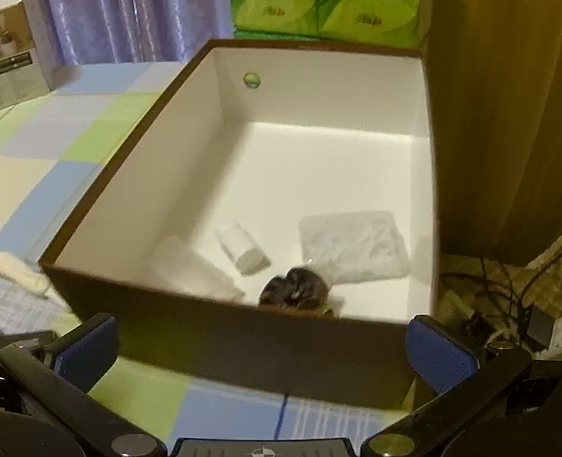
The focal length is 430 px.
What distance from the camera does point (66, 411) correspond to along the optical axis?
0.064m

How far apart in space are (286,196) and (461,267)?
1.548 feet

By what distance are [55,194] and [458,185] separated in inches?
27.32

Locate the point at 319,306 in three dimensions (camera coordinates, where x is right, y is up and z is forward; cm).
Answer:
(3.0, -6.0, 33.7)

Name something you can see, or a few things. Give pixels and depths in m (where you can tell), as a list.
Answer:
- small white bottle (243, 247): 0.380 m
- pale flat packet (188, 271): 0.396 m
- white roll (20, 271): 0.394 m
- clear plastic bag (352, 247)
- dark scrunchie (296, 288): 0.335 m

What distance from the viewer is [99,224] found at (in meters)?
0.322

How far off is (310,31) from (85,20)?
1.368 m

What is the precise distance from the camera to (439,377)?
0.363 ft

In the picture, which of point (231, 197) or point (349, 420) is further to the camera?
point (231, 197)

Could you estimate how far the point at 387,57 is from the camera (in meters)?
0.449

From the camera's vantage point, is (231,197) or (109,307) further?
(231,197)

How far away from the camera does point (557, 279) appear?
735mm

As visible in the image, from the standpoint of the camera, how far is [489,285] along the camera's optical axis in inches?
29.01

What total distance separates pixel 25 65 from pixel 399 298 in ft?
2.260

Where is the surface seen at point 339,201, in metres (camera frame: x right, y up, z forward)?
(0.060, 0.027, 0.451)

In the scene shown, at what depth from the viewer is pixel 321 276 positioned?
371 mm

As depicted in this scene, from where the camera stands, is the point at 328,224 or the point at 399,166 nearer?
the point at 328,224

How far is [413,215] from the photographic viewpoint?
1.318 feet
